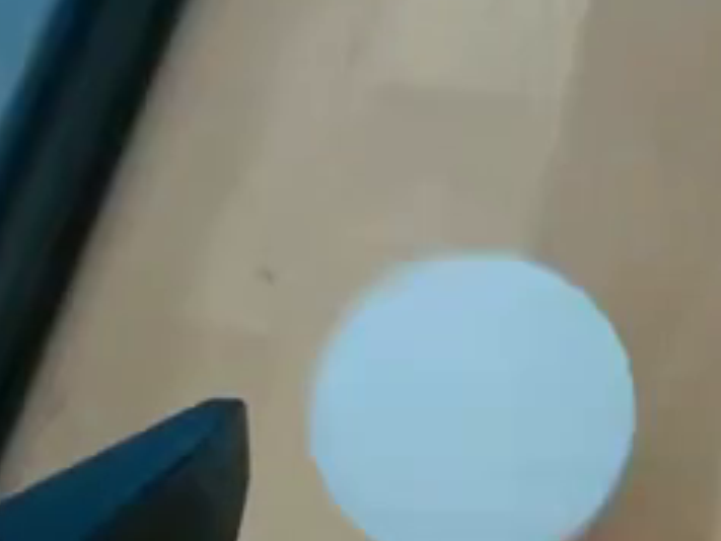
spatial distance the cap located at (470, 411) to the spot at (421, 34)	12.8 centimeters
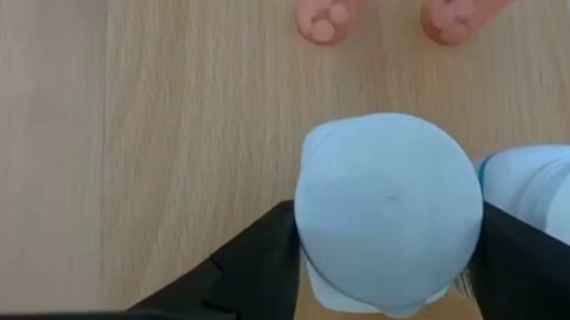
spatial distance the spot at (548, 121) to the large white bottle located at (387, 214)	13.5 centimeters
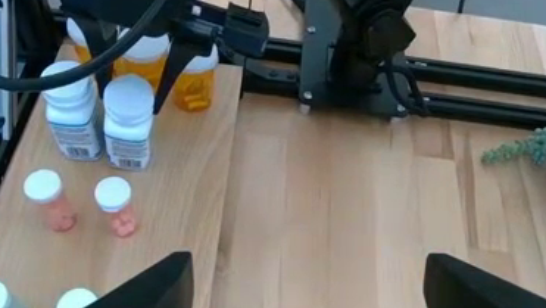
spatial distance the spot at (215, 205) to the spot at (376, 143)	21.2 centimeters
